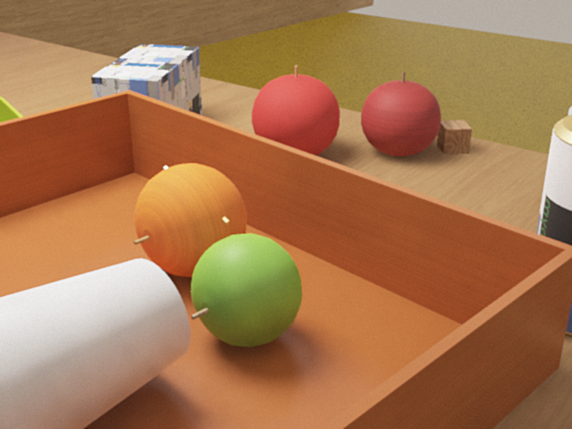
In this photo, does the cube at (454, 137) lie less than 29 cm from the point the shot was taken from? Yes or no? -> No
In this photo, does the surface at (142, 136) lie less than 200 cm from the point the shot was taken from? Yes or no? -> Yes
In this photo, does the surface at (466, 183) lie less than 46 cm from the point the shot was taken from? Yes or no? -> No
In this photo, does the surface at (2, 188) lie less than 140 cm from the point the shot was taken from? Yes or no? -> Yes
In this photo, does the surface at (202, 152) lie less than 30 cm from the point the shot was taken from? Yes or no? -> No
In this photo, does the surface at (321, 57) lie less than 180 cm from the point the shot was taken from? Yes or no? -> No
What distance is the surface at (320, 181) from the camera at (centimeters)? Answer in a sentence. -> Measured from the camera, the surface at (320, 181) is 51 cm away.
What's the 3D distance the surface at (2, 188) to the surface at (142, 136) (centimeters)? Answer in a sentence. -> The distance separating the surface at (2, 188) and the surface at (142, 136) is roughly 12 cm.
